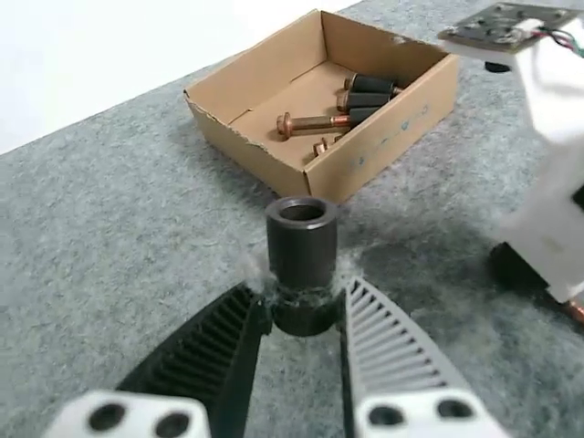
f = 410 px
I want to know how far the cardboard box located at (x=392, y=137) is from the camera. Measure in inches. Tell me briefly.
From the lens, the cardboard box located at (x=392, y=137) is about 11.2 inches away.
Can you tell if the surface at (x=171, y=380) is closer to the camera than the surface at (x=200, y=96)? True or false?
True.
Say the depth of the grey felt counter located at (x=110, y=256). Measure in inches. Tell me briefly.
The distance from the camera to the grey felt counter located at (x=110, y=256) is 11.8 inches.
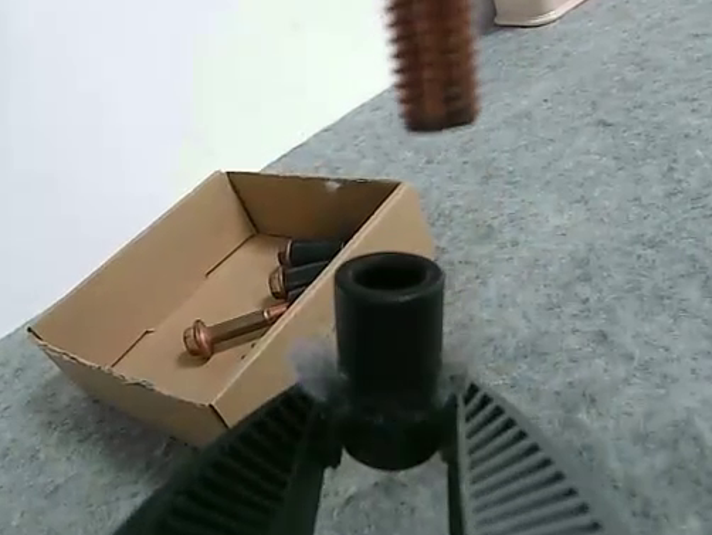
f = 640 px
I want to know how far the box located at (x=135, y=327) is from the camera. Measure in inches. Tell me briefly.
From the lens, the box located at (x=135, y=327) is about 14.7 inches away.
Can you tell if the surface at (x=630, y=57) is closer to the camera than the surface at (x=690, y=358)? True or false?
False.
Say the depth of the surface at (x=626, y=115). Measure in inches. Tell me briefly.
The distance from the camera to the surface at (x=626, y=115) is 15.5 inches.
